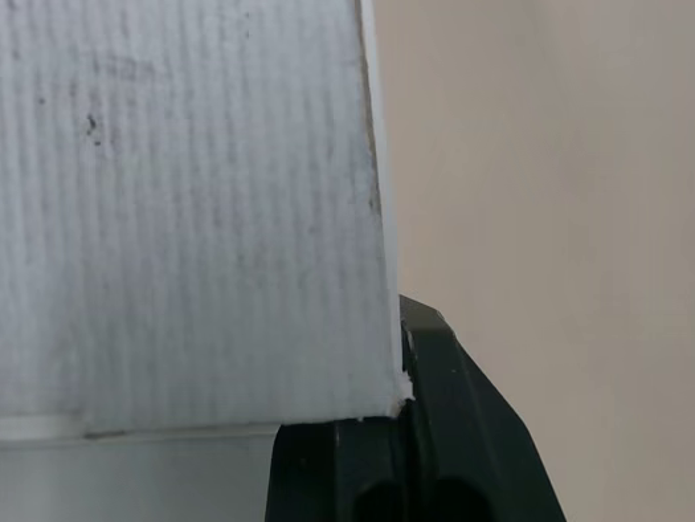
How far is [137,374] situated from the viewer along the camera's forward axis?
58 mm

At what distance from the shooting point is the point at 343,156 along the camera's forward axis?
6.1 centimetres

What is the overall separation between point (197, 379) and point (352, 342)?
0.018m

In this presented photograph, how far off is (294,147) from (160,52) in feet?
0.063

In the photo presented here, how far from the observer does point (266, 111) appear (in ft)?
0.197

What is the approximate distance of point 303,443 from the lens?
0.199ft

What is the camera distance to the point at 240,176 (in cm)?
5.9

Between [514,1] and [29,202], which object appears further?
[514,1]

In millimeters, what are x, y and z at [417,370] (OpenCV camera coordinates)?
(9, 14, 66)

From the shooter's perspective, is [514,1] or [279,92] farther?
[514,1]

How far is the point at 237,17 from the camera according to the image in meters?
0.060

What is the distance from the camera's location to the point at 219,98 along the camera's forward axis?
0.197 feet

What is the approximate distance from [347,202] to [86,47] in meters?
0.036

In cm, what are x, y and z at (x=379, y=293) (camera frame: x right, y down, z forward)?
(0.4, 0.4, 6.1)

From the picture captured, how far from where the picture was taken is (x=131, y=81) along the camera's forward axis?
6.0 centimetres

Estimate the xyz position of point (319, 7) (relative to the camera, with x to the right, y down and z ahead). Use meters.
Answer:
(-0.003, -0.030, 0.061)

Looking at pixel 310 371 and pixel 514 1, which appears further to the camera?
pixel 514 1

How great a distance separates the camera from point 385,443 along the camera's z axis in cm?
6.0

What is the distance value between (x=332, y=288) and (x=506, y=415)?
0.026 m

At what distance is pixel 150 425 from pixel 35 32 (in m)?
0.048
